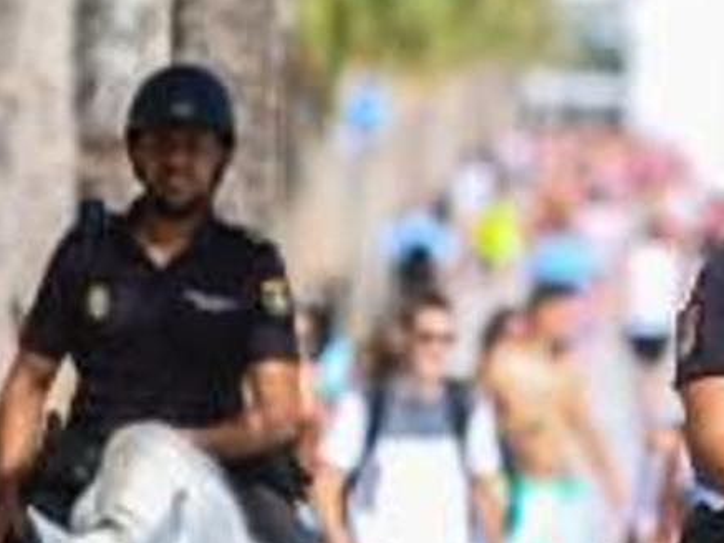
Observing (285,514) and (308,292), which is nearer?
(285,514)

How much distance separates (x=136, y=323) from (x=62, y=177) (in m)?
13.2

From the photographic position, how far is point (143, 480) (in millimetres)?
14347

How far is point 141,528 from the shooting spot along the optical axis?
46.4 feet

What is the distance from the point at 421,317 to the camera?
27.5 meters

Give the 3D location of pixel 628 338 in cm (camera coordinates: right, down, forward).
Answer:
(179, 45, 5896)

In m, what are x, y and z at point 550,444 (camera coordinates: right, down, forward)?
(0.69, 0.64, 32.28)

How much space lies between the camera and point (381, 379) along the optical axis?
27846 mm

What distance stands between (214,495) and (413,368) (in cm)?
1299

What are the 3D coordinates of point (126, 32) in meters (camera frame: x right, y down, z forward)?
(-0.67, -0.68, 25.06)

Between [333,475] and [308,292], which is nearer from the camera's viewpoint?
[333,475]

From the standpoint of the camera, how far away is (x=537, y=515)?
105 ft

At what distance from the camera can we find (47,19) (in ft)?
99.4

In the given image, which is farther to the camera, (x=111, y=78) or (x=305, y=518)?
(x=111, y=78)

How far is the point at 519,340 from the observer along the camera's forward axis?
108 ft

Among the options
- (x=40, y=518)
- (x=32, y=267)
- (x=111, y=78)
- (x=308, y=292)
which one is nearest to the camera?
(x=40, y=518)

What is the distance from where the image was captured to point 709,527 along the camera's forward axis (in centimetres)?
1374

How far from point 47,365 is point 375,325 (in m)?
15.9

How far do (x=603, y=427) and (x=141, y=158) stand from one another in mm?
50052

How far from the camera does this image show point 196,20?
24.2 m

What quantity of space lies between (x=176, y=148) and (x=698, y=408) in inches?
145

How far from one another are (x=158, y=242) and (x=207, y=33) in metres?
7.15

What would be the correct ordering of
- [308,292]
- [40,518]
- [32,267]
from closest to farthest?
1. [40,518]
2. [32,267]
3. [308,292]
